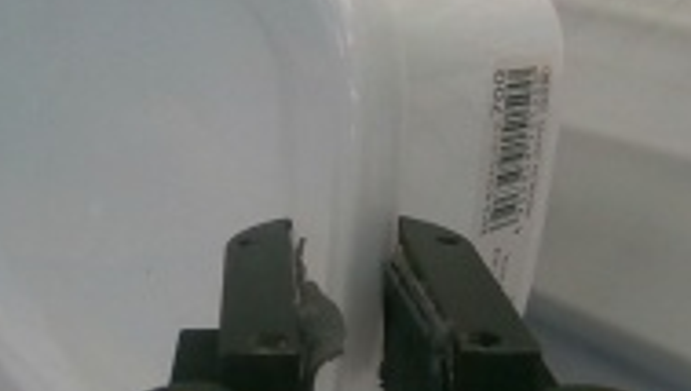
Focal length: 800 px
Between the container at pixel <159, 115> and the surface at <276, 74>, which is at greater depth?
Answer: the container at pixel <159, 115>
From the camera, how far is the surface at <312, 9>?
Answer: 97 millimeters
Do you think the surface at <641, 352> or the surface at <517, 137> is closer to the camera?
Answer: the surface at <517, 137>
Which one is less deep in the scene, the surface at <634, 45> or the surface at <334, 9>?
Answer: the surface at <334, 9>
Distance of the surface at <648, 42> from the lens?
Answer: 303 millimeters
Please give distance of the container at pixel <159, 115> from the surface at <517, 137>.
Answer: 64 millimeters
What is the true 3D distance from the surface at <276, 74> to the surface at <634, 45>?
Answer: 232 millimeters
